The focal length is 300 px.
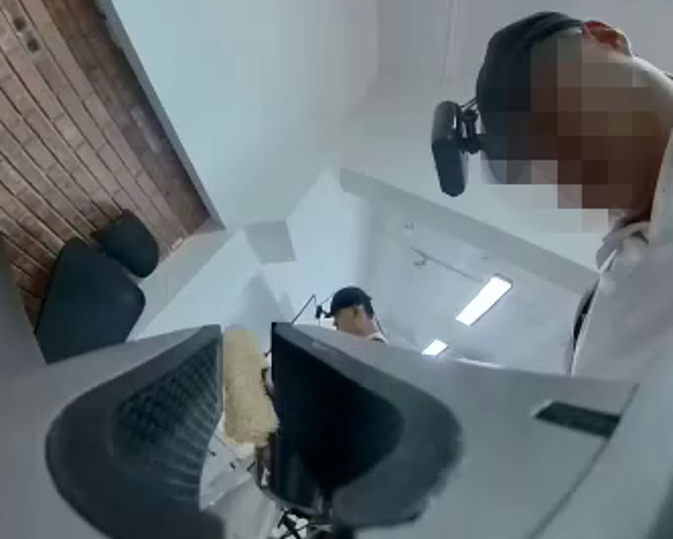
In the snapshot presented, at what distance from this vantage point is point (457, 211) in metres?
1.652

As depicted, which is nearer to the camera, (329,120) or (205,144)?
(205,144)

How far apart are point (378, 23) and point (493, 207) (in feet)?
4.570

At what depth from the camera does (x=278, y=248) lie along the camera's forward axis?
1.709m

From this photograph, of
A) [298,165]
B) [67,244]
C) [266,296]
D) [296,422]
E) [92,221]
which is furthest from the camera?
[266,296]

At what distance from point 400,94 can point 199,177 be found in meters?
1.621

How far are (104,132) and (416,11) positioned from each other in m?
1.939

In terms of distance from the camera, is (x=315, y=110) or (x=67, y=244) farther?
(x=315, y=110)

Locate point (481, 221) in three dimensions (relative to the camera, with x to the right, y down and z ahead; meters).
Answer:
(0.762, -0.215, 1.625)

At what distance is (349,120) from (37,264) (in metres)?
1.928

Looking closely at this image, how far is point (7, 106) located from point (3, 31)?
0.692 feet

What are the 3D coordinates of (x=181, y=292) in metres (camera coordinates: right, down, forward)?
(-0.696, 0.137, 1.317)

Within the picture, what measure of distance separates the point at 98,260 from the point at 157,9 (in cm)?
87.6

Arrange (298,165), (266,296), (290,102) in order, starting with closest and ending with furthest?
(290,102) < (298,165) < (266,296)

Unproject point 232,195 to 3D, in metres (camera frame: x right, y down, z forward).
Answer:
(-0.470, -0.330, 1.320)

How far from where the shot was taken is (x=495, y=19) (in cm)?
142.4

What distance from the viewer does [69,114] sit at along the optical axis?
1.938 feet

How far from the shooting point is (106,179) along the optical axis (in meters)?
0.831

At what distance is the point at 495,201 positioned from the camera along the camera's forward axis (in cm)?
166.2

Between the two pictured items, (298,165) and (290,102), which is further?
(298,165)

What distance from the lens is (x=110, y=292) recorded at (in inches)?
37.98

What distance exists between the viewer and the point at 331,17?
1.251 m

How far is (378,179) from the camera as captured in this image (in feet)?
5.684
